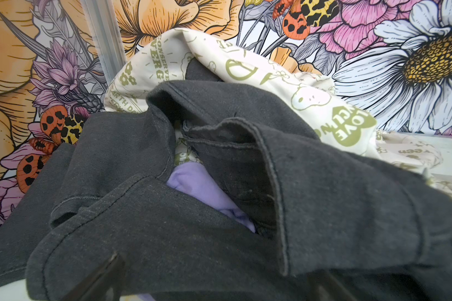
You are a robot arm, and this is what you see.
**Hey, is the hand aimed at the black garment @ <130, 229> to within about 0.04 m?**
No.

**Would the hand remain short of the black garment @ <130, 229> following a 0.06 m forward move along its axis?**
No.

